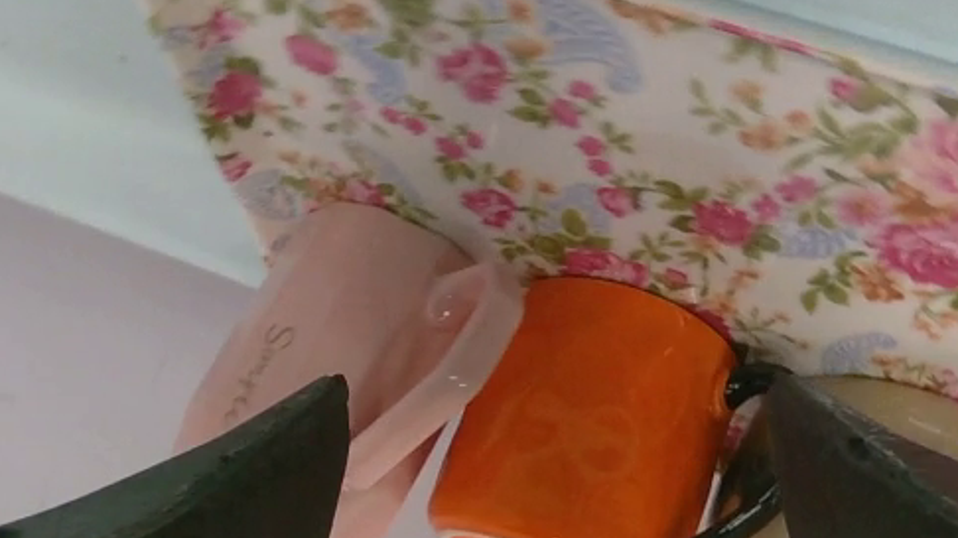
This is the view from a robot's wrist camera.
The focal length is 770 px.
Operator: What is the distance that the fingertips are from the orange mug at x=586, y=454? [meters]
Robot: About 0.080 m.
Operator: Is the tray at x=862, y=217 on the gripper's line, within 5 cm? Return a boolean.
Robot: false
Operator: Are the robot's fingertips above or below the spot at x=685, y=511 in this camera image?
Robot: In the camera image, the robot's fingertips are above the spot at x=685, y=511.
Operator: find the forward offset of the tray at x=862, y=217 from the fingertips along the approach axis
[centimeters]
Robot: Estimated 5.3 cm.
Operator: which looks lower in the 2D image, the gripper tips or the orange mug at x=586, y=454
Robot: In the 2D image, the orange mug at x=586, y=454 appears lower than the gripper tips.
